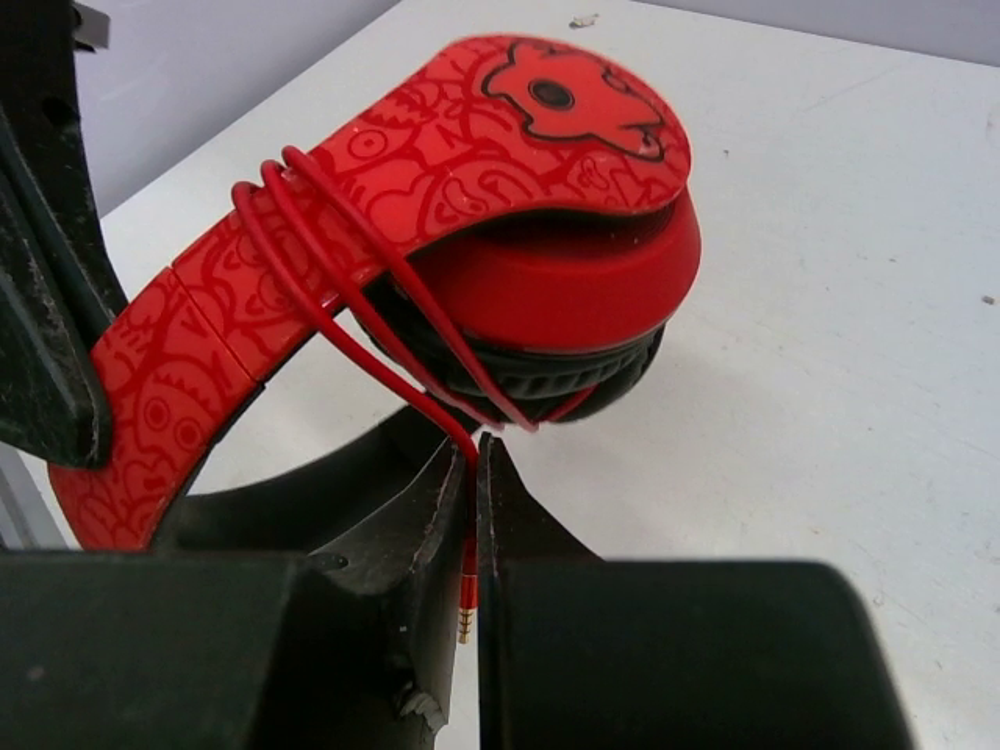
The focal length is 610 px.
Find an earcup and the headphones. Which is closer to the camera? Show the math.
Earcup: at (539, 382), depth ≈ 12.6 cm
Headphones: at (497, 219), depth ≈ 10.3 cm
Comparison: 10.3 < 12.6
Answer: headphones
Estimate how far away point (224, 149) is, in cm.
65.7
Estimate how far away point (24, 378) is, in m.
0.11
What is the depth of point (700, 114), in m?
0.50
